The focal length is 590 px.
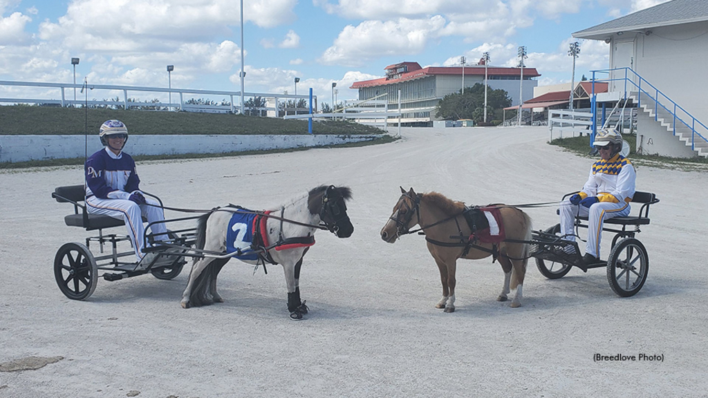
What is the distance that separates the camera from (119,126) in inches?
284

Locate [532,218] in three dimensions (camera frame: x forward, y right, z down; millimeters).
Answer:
(12109, 3693, 393)

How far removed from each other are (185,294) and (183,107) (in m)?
28.0

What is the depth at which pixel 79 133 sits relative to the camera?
22422mm

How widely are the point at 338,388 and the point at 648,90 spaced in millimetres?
23338

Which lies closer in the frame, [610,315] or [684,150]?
[610,315]

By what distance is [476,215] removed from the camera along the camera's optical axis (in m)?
6.57

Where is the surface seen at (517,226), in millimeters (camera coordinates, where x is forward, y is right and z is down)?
(6750, 1883, 315)

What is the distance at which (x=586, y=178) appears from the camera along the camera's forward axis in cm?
1772

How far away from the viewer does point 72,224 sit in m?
7.07

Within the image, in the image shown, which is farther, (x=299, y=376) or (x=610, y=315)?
(x=610, y=315)

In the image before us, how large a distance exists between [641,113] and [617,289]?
19905 millimetres

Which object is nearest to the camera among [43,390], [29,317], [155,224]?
[43,390]

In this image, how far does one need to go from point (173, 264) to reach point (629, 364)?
5.31 metres

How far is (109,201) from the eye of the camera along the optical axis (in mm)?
6988

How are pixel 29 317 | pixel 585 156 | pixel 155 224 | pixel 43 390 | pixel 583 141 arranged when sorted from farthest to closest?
pixel 583 141 > pixel 585 156 > pixel 155 224 > pixel 29 317 > pixel 43 390

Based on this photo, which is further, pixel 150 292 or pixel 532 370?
pixel 150 292

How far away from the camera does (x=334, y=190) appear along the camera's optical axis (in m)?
6.02

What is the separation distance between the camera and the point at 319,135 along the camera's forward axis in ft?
94.6

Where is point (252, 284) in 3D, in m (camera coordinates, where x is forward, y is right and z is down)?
(7.66, -1.32, 1.12)

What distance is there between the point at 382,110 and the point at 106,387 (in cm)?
3267

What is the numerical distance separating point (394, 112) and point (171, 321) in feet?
112

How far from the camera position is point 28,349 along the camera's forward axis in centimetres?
512
